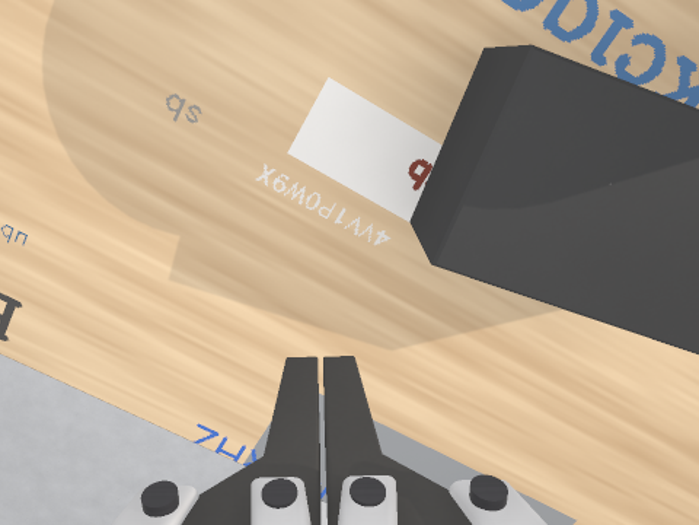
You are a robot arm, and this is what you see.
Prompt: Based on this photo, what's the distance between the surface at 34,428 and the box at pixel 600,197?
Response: 55.4 inches

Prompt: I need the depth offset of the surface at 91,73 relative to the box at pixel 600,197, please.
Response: 0.8 inches

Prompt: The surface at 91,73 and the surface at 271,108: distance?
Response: 2.1 inches

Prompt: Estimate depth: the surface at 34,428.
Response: 47.5 inches

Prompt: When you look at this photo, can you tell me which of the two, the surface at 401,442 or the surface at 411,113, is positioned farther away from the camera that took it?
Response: The surface at 401,442

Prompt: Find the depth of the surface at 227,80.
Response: 5.9 inches

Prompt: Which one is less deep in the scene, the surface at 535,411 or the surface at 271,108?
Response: The surface at 271,108

